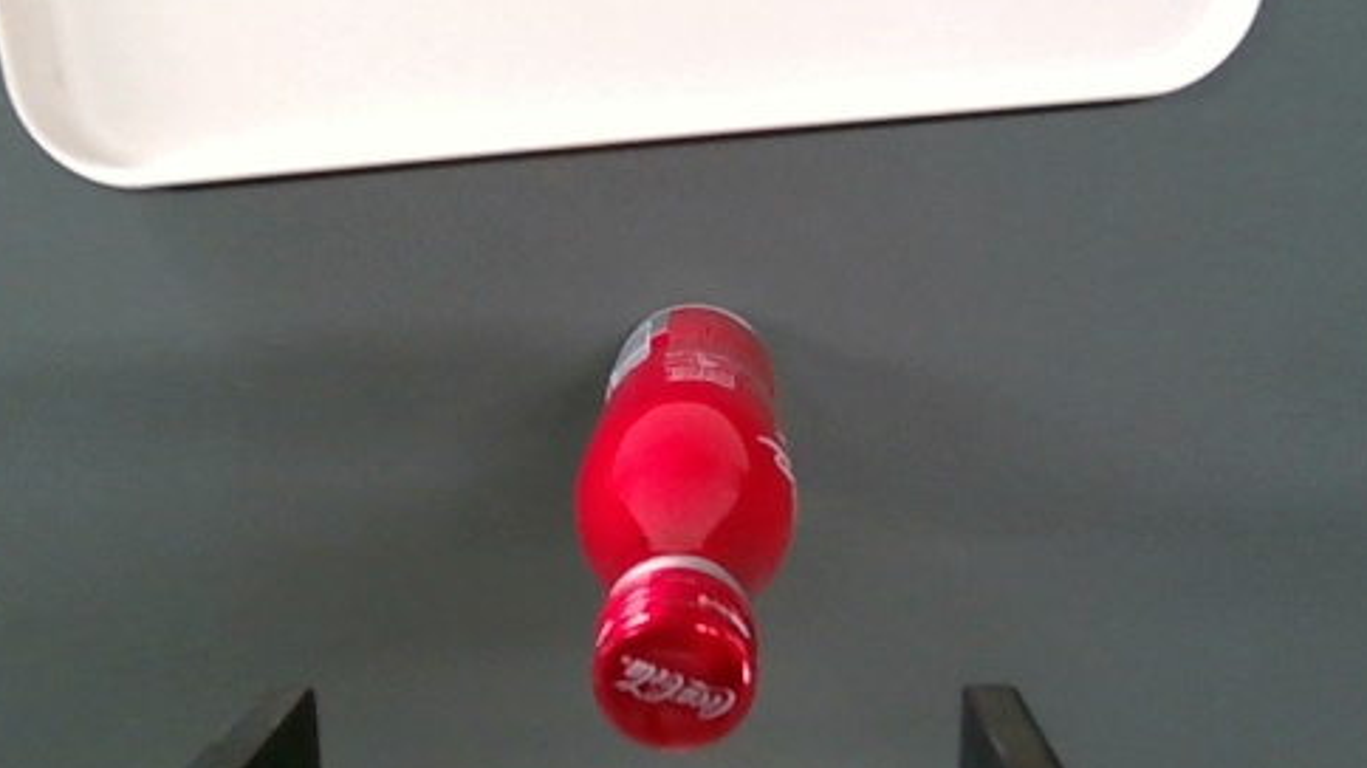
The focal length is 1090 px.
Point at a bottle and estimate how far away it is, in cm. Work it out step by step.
Location: (687, 487)
Opposite edges: (580, 526), (792, 526)
Span in the image = 792 - 580 = 212 px
Actual span ≈ 4.6 cm
Depth = focal length · actual span / span in the image = 1090 · 4.6 / 212 = 23.7 cm
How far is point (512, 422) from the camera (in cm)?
35.6
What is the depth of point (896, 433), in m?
0.358
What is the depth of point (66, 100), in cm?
33.1
